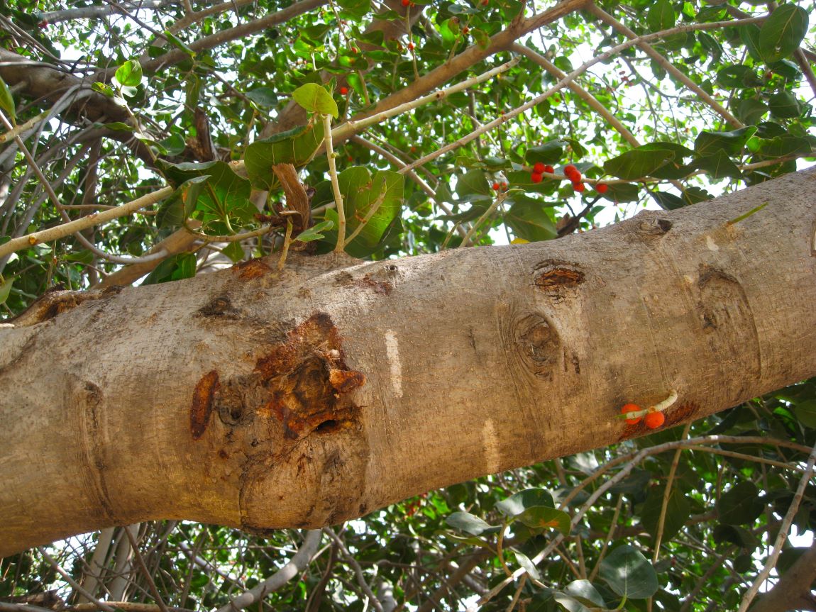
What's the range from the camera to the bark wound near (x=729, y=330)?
66.7 centimetres
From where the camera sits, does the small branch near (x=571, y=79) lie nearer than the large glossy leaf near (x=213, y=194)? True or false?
false
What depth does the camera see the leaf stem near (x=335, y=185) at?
70.9 centimetres
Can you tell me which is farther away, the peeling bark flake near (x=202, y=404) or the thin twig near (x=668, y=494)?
the thin twig
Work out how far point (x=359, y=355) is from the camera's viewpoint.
65.5 centimetres
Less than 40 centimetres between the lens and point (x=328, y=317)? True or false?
false
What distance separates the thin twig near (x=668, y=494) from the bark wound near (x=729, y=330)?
34.2 centimetres
